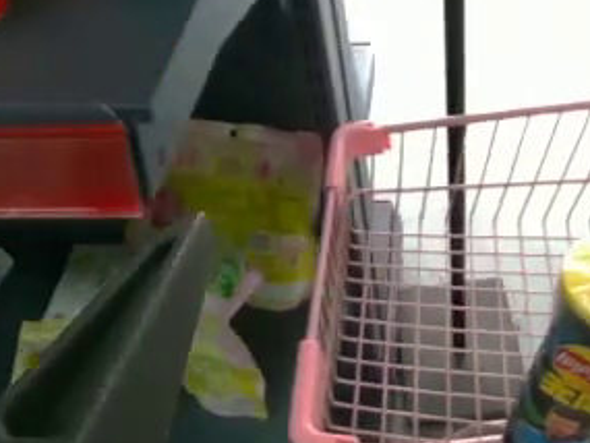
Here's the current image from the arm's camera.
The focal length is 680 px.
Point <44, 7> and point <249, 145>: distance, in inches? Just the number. 10.7
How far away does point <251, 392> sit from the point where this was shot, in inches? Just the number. 23.3
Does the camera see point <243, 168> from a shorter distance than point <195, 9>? No
